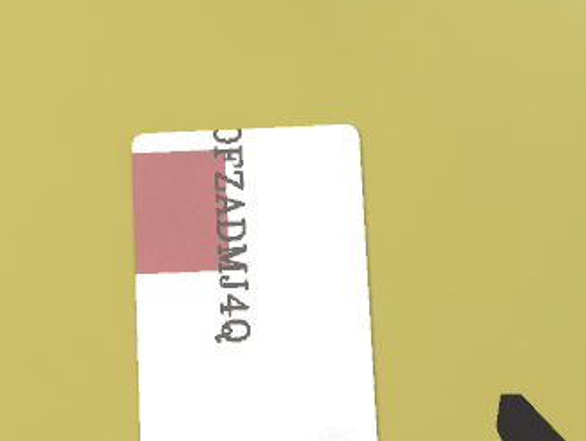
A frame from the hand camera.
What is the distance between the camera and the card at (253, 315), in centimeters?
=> 21.3cm.
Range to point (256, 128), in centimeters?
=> 22.0cm.
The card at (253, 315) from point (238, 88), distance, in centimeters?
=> 5.5cm.
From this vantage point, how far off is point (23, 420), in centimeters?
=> 20.7cm.
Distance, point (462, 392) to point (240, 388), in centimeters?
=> 5.1cm.
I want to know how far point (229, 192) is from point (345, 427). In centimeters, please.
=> 6.1cm.
